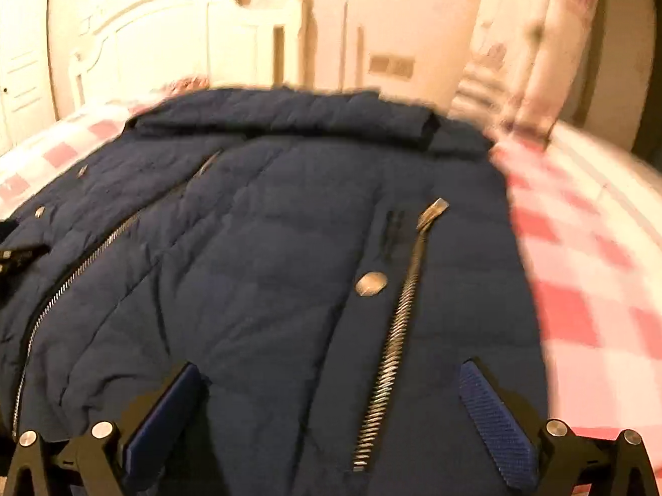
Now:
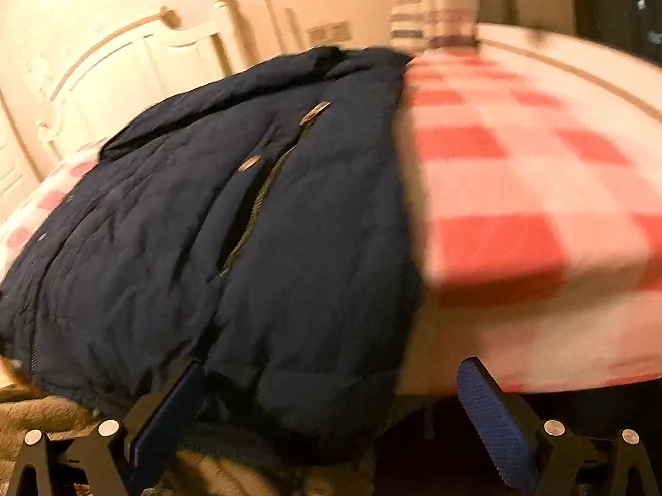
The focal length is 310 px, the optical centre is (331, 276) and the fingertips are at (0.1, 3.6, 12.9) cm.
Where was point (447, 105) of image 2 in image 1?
[545, 239]
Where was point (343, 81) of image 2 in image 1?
[449, 168]
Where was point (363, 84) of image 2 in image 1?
[476, 185]
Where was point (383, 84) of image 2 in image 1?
[495, 192]
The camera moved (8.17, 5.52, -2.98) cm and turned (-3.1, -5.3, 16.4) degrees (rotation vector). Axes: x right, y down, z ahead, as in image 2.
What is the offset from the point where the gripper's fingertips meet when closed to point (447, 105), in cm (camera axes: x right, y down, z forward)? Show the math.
Same point in image 1: (545, 239)
Lens distortion: too large to triangulate
Estimated depth ≈ 22.0 cm
Right of the camera ≈ 9.8 cm
Down from the camera ≈ -14.6 cm
From the fingertips = (right, down, depth) - fingertips = (9.8, -14.6, 22.0) - (0.1, 3.6, 12.9) = (9.7, -18.2, 9.1) cm
Between the fingers? no
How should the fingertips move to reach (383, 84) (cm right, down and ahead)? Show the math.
Same point in image 1: (495, 192)
Lens distortion: too large to triangulate
Estimated depth ≈ 22.4 cm
Right of the camera ≈ 4.5 cm
Down from the camera ≈ -16.4 cm
From the fingertips = (right, down, depth) - fingertips = (4.5, -16.4, 22.4) - (0.1, 3.6, 12.9) = (4.4, -20.0, 9.5) cm
Between the fingers? no
